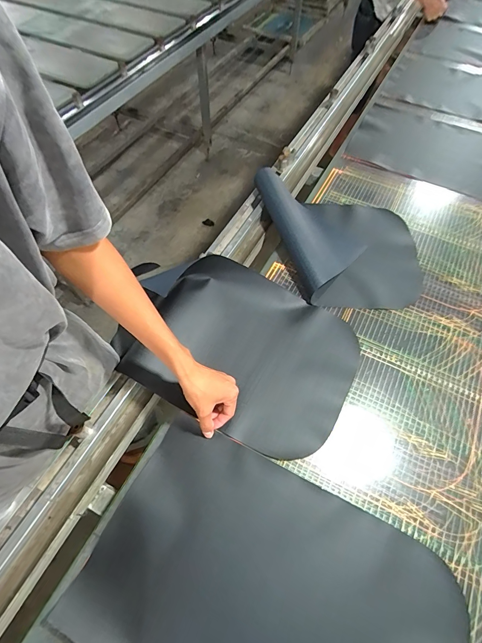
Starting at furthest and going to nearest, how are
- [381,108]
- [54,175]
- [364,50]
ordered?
[364,50] → [381,108] → [54,175]

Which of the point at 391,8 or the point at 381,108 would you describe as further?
the point at 391,8

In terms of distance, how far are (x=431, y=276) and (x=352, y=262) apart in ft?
0.621

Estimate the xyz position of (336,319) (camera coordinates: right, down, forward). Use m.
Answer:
(0.200, -0.002, 0.679)

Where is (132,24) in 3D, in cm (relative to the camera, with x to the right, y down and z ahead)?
(-46.3, -127.1, 148.2)

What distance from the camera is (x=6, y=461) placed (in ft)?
1.307

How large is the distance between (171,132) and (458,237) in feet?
6.270

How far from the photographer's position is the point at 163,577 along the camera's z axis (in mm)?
455

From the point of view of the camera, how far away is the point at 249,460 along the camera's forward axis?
53.3 centimetres

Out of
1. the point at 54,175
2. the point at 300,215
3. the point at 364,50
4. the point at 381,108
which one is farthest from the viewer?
the point at 364,50

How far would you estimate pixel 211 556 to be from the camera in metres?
0.476

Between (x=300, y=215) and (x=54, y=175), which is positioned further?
(x=300, y=215)

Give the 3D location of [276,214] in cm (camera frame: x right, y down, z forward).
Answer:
(8.6, -25.3, 80.2)

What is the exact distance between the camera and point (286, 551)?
0.472 m

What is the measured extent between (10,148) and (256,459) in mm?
497

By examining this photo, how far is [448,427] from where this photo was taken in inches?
22.63

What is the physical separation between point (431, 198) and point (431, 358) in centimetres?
52.9

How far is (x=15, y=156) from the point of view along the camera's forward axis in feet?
0.818

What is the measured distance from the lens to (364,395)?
601mm

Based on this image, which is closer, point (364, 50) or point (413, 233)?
point (413, 233)

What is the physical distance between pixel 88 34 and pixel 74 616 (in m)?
2.031

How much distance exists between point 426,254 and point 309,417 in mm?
533

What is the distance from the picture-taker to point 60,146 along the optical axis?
0.288 m
